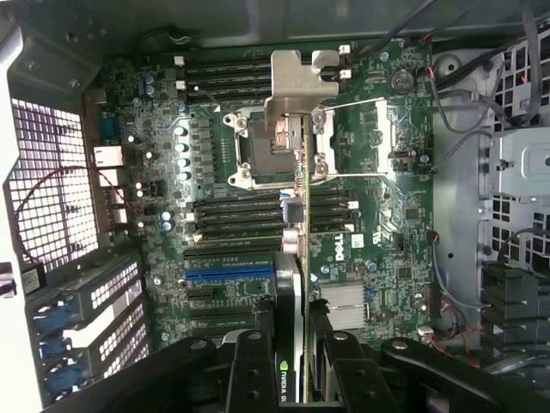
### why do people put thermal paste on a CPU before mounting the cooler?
It fills tiny air gaps so heat moves better from the CPU to the cooler.

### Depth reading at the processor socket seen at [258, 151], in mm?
314

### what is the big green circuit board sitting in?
The green board is inside an open metal computer case.

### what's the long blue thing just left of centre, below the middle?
An expansion slot

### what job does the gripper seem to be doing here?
Installing or removing a graphics card

